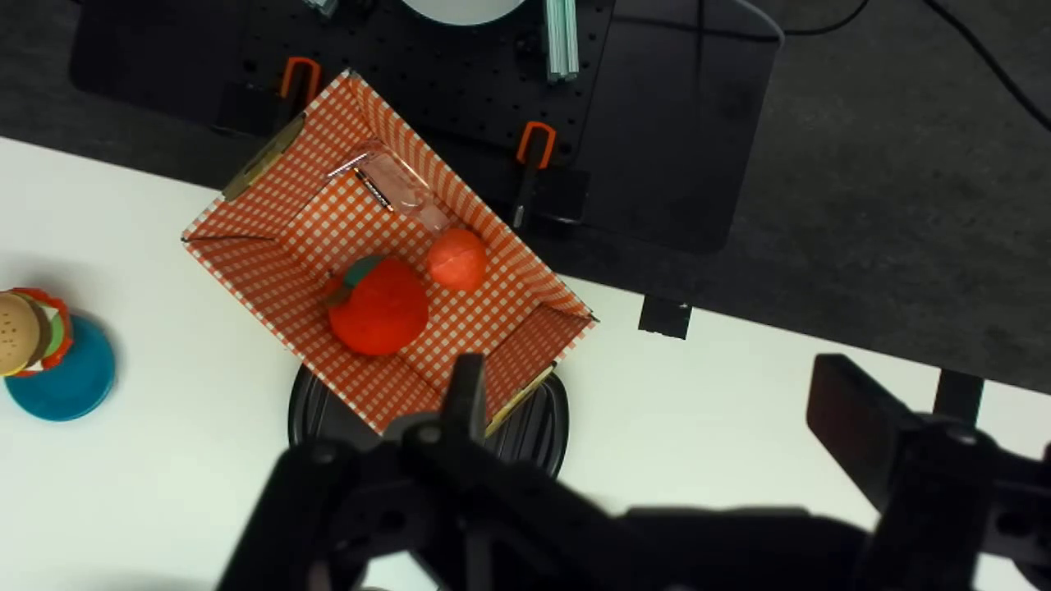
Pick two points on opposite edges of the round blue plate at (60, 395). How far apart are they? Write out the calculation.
True span ≈ 9.7 cm
Opposite edges: (29, 412), (107, 339)
Span in the image = √((107 - 29)² + (412 - 339)²) = 107 px
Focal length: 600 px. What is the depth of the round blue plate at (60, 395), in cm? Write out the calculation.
Depth = focal length × true span / span in the image = 600 × 9.7 / 107 = 54.4 cm
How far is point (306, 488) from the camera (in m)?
0.10
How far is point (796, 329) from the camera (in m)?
1.42
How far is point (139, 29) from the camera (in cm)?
52.3
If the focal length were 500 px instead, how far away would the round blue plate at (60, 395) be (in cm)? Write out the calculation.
Depth = focal length × true span / span in the image = 500 × 9.7 / 107 = 45.3 cm
